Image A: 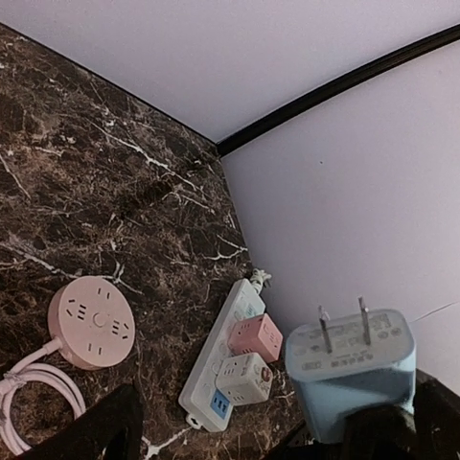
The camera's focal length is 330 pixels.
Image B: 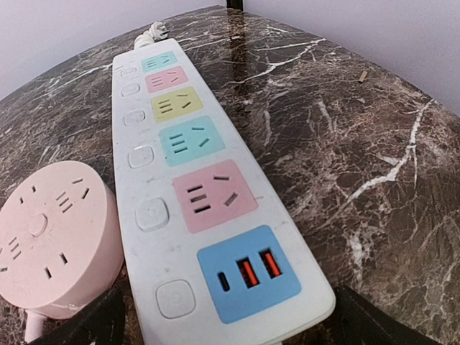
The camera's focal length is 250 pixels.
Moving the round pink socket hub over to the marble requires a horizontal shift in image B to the right.
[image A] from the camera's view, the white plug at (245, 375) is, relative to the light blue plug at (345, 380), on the left.
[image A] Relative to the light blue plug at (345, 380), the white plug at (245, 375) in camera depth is farther.
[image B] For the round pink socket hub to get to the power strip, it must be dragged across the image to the right.
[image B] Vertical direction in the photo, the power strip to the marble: up.
